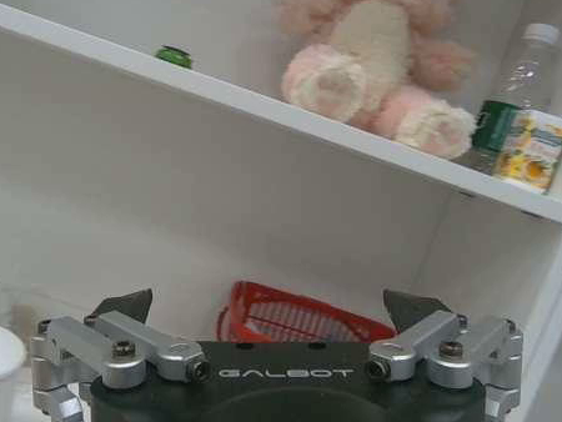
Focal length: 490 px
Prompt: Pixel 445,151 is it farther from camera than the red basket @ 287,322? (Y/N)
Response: N.

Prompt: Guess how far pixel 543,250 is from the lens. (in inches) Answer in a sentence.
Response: In camera coordinates, pixel 543,250 has a depth of 19.3 inches.

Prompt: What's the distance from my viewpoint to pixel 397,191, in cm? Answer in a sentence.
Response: From the lens, pixel 397,191 is about 69.4 centimeters away.

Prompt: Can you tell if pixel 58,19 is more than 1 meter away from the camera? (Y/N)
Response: N.

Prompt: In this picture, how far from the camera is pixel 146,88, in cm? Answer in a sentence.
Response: From the lens, pixel 146,88 is about 62.9 centimeters away.

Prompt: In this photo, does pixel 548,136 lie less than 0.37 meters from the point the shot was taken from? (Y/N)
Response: N.

